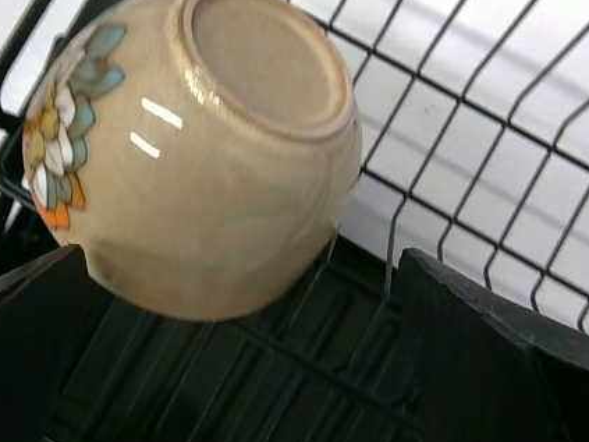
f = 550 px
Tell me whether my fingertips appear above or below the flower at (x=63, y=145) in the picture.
Below.

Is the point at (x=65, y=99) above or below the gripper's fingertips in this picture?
Above.

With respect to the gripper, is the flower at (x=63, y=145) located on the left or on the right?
Left.

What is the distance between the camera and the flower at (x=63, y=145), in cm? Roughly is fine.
About 15 cm.

